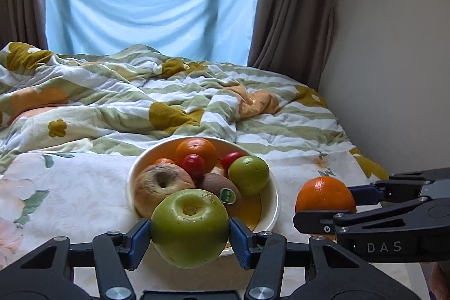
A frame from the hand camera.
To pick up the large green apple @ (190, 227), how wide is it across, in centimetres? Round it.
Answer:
5 centimetres
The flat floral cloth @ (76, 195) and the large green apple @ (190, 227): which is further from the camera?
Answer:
the flat floral cloth
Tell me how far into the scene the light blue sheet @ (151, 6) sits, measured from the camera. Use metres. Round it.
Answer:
1.19 metres
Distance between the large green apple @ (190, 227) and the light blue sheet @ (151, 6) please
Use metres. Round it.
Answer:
1.47 metres
